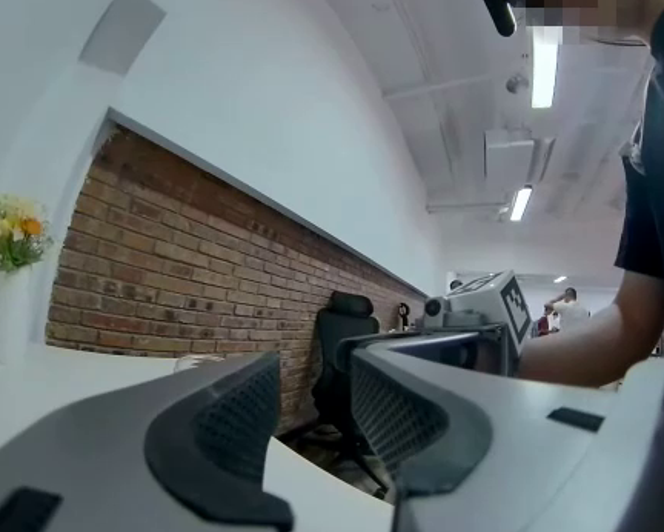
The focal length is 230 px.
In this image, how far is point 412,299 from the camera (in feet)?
12.36

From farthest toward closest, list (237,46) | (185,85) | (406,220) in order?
1. (406,220)
2. (237,46)
3. (185,85)

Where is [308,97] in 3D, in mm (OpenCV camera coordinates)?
(-120, -911, 1064)

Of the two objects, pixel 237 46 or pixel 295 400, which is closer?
pixel 237 46

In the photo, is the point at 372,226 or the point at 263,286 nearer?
the point at 263,286

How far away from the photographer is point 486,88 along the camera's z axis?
1724 mm

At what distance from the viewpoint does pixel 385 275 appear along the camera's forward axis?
2.57 metres

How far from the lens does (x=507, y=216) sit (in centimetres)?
337.1

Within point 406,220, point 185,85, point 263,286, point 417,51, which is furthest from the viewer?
point 406,220

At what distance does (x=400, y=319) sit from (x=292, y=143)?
8.912ft

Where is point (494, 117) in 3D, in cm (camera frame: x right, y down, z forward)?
(188.0, -163.7, 204.8)

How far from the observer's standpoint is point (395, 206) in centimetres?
229.2

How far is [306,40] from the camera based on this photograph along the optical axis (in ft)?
3.23

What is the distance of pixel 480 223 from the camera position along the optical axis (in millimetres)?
4433

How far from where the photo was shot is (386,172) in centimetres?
204.1

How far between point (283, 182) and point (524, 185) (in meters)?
3.01

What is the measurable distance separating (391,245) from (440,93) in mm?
1686

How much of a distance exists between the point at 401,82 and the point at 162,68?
207.9cm

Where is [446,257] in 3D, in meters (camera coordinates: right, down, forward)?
(2.438, -0.153, 4.700)

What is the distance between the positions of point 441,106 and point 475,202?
1.87 metres

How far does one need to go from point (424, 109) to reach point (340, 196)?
163.3 cm

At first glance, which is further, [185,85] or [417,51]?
[417,51]

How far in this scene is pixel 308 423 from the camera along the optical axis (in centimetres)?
154.2
